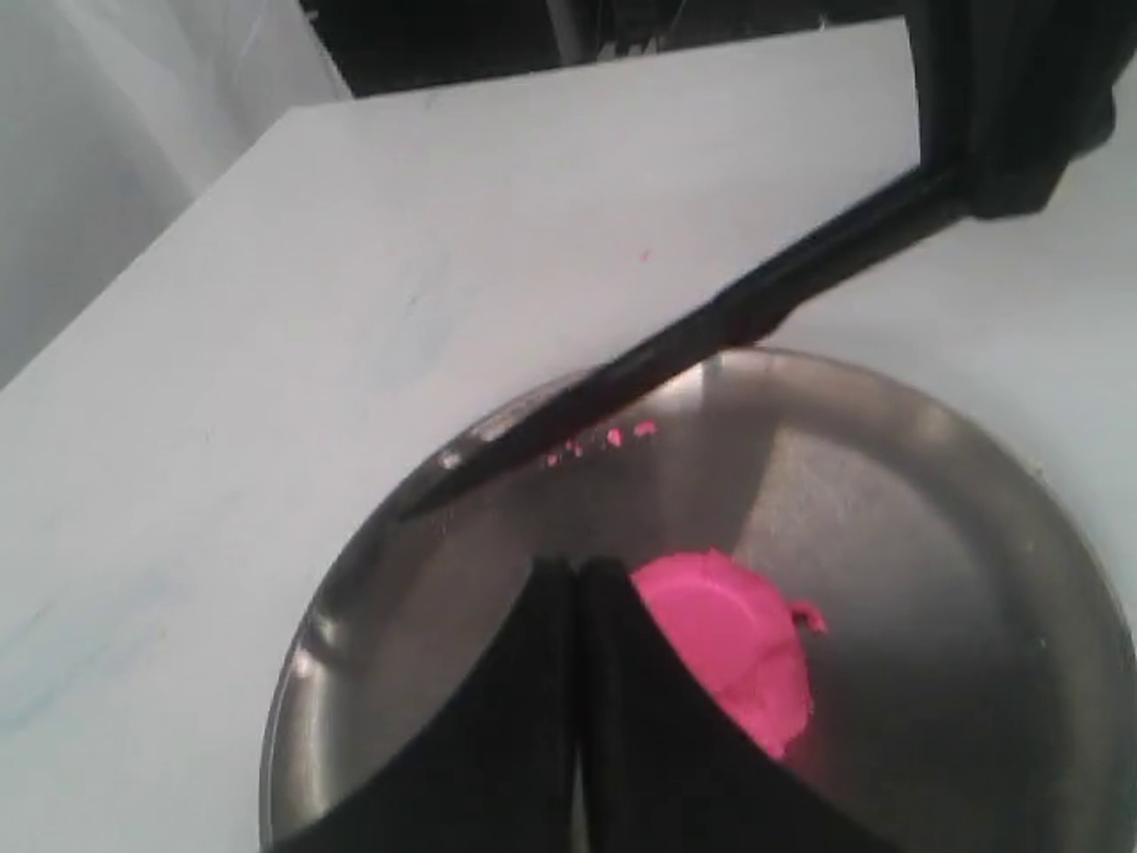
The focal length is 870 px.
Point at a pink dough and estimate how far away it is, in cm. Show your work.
Pixel: (723, 617)
Edge pixels: (668, 557), (811, 700)
Apparent span = √((811 - 668)² + (700 - 557)²) = 202 px
True span ≈ 5.8 cm
Distance = focal length · true span / apparent span = 870 · 5.8 / 202 = 25.0 cm
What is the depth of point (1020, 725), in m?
0.236
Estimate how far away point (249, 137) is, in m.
0.839
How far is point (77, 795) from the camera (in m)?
0.316
